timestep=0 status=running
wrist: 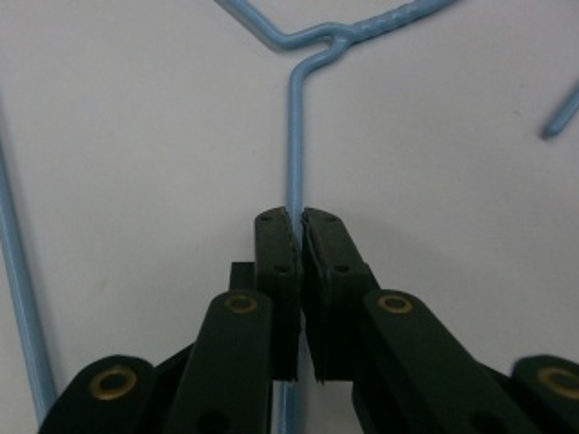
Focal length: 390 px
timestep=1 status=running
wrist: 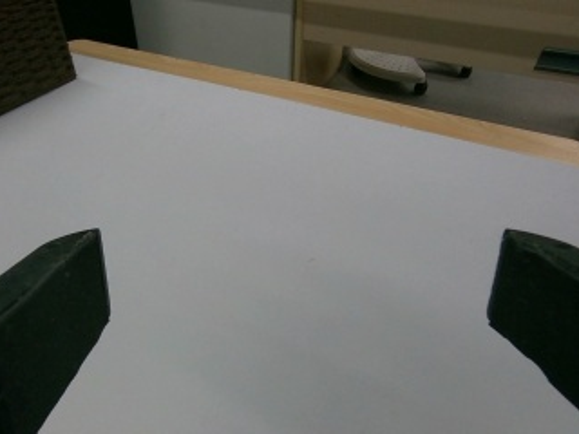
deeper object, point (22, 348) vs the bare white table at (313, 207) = bare white table at (313, 207)
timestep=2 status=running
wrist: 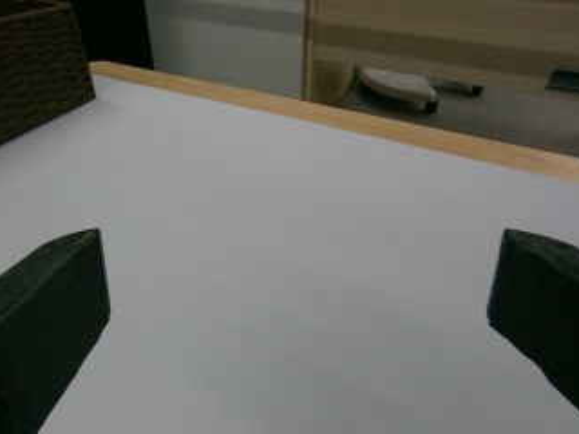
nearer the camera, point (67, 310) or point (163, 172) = point (67, 310)
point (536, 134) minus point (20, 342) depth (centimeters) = 164.1
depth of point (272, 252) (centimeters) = 30.8
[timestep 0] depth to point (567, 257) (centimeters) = 11.1
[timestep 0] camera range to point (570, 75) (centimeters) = 12.4
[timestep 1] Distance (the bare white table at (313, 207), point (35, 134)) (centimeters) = 31.0
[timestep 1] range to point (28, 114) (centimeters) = 43.2
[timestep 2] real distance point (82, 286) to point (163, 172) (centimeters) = 32.9
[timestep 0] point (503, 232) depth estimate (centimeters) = 11.3
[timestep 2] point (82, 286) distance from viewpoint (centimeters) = 7.7
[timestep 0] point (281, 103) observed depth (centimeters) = 12.2
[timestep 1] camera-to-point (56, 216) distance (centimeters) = 30.9
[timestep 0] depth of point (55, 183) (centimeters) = 11.7
